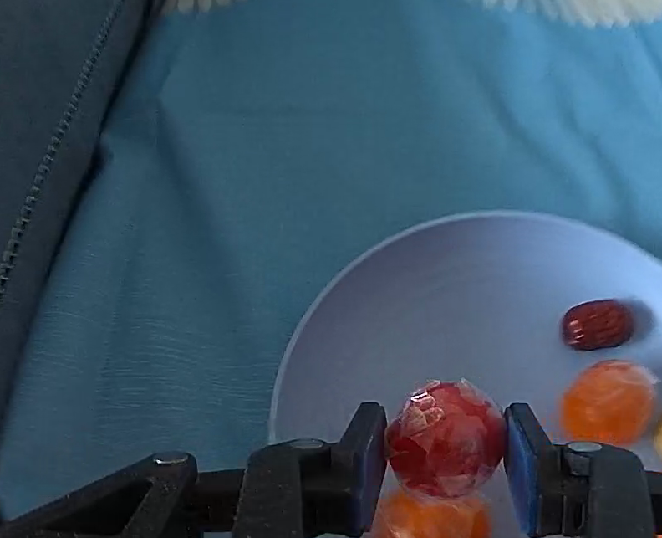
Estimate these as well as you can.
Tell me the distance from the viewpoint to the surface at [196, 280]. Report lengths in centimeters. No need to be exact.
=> around 28 cm
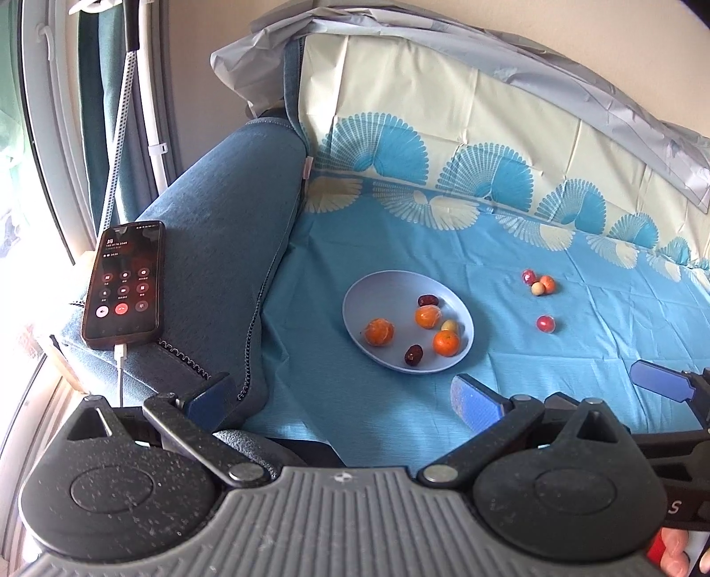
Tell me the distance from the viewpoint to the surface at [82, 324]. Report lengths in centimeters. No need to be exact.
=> around 22 cm
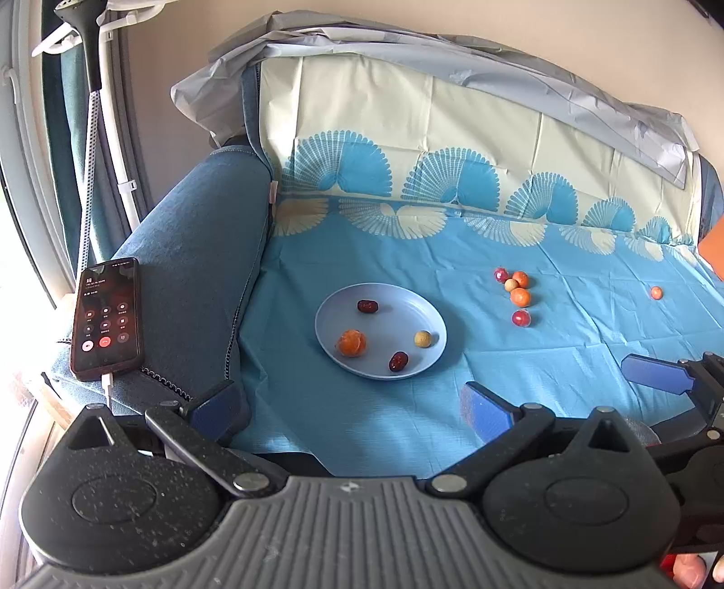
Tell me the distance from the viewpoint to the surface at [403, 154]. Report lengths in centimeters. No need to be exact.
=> around 76 cm
